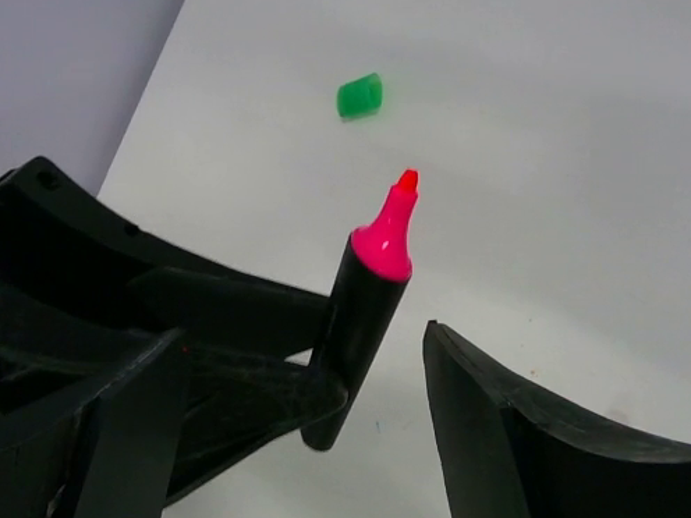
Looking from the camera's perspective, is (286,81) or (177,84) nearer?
(286,81)

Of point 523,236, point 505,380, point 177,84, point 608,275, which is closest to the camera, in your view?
point 505,380

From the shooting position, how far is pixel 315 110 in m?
0.429

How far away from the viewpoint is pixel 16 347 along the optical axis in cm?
13.9

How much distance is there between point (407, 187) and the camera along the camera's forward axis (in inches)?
5.90

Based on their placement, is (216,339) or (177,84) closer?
(216,339)

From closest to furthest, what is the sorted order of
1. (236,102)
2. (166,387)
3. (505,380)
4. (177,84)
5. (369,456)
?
(505,380)
(166,387)
(369,456)
(236,102)
(177,84)

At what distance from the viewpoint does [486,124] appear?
33.3 cm

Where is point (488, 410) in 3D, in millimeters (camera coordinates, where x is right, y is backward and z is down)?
(23, -91, 25)

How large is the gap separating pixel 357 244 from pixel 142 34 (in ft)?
1.892

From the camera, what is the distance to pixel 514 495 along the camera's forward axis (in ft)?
0.258

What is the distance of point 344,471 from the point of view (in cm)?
33.7

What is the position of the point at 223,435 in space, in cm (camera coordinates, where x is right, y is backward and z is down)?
(-3.8, -17.1, 5.5)

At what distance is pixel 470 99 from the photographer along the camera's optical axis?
344 millimetres

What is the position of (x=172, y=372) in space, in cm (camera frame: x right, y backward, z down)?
(-4.0, -12.6, 2.6)

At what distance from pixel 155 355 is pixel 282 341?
0.202 ft

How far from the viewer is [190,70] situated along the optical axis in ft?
1.849

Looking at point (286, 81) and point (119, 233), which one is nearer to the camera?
point (119, 233)

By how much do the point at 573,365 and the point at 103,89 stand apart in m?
0.569

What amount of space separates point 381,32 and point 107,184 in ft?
1.229

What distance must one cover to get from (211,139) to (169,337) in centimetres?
40.7

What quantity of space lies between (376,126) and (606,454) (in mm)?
343

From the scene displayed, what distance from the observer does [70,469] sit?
7.7cm
